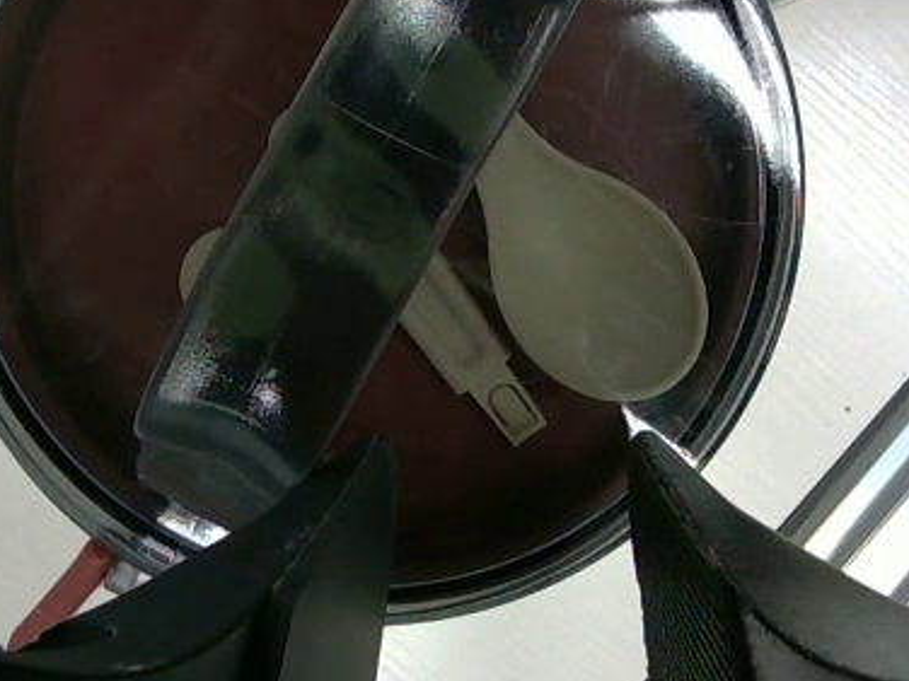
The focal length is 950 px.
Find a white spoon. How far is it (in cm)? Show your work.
Pixel: (595, 274)
Endpoints: (487, 218), (699, 349)
Apparent size = √((699 − 487)² + (349 − 218)²) = 249 px
Real size ≈ 4.2 cm
Distance from the camera = focal length × real size ÷ apparent size = 950 × 4.2 ÷ 249 = 16.0 cm
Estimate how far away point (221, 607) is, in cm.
8.2
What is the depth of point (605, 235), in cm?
16.0
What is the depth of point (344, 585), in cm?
10.9
